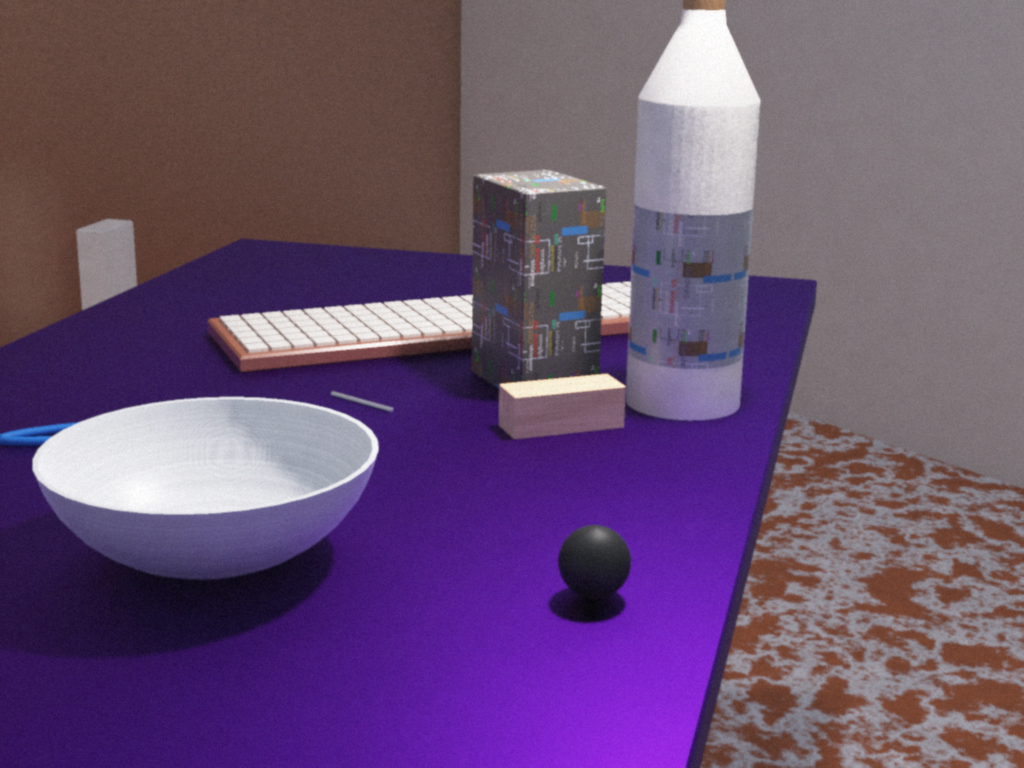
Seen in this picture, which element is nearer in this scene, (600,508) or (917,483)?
(600,508)

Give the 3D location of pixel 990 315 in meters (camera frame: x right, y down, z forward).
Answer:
(1.110, -0.159, 3.350)

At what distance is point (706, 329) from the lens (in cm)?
105.9

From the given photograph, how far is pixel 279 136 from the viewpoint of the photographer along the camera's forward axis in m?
4.368

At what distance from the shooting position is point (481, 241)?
3.743ft

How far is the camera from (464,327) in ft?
4.121

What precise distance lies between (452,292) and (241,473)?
575 millimetres

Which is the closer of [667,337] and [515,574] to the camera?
[515,574]

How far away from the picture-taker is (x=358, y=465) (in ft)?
2.807

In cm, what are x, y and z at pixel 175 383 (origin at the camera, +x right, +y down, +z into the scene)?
(-26.7, 0.0, 114.5)

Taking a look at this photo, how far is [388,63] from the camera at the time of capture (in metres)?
4.551

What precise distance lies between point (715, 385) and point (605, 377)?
3.25 inches

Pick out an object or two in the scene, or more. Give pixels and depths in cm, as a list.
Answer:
- block (561, 406): 103.7 cm
- ball (594, 561): 76.6 cm

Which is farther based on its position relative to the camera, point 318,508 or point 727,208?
point 727,208

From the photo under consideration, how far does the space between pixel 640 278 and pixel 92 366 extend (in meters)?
0.459

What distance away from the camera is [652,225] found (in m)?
1.050

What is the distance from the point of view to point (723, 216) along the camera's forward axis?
1.037 meters

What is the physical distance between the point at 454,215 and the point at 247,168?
0.808 metres
